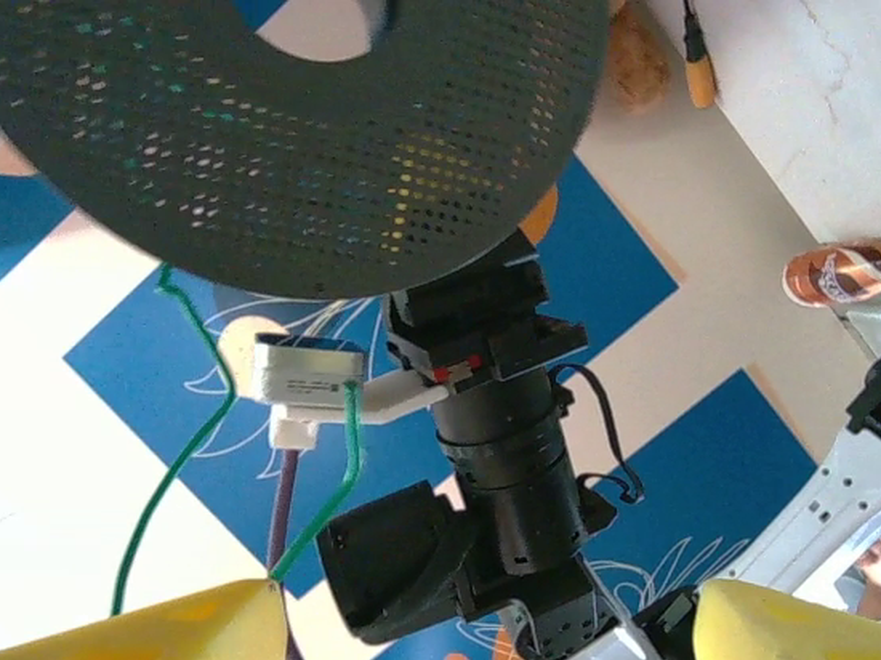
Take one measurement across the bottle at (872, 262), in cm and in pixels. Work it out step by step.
Physical span: about 4.7 cm
Edges: (869, 241), (878, 293)
Apparent span = sqrt((878 - 869)^2 + (293 - 241)^2) = 53 px
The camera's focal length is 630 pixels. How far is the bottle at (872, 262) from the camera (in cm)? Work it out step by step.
Distance = focal length * physical span / apparent span = 630 * 4.7 / 53 = 55.9 cm
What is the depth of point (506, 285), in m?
0.269
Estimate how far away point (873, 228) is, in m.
0.558
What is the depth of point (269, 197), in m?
0.190
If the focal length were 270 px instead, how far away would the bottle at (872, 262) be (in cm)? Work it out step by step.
Distance = focal length * physical span / apparent span = 270 * 4.7 / 53 = 23.9 cm
